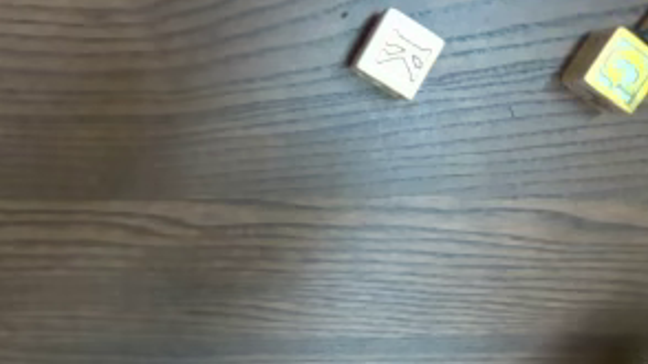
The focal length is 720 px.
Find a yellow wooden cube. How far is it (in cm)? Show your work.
Position in the image: (613, 71)
Endpoints: (583, 48), (647, 94)
Span in pixels = √((647 − 583)² + (94 − 48)²) = 79 px
Actual span ≈ 3.7 cm
Distance = focal length × actual span / span in pixels = 720 × 3.7 / 79 = 33.7 cm
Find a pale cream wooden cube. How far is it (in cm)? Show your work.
Position in the image: (397, 58)
Endpoints: (380, 84), (416, 23)
Span in pixels = √((416 − 380)² + (84 − 23)²) = 71 px
Actual span ≈ 3.1 cm
Distance = focal length × actual span / span in pixels = 720 × 3.1 / 71 = 31.4 cm
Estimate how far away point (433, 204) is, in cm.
36.1
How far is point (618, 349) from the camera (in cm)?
39.1
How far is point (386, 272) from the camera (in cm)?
36.5
